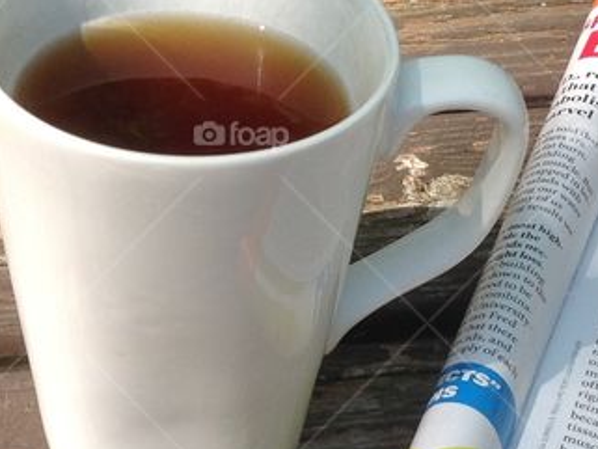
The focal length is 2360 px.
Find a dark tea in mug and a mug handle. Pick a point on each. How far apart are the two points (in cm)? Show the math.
Dark tea in mug: at (181, 84), depth ≈ 54.6 cm
Mug handle: at (457, 217), depth ≈ 55.5 cm
Gap in the image plane ≈ 7.1 cm
Depth gap = 55.5 - 54.6 = 0.9 cm
Straight-line distance = sqrt(gap in the image plane^2 + depth gap^2) = sqrt(7.1^2 + 0.9^2) = 7.2 cm
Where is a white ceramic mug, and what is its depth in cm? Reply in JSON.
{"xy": [209, 237], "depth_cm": 48.5}
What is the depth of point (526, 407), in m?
0.551
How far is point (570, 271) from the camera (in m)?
0.584
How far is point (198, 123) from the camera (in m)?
0.534
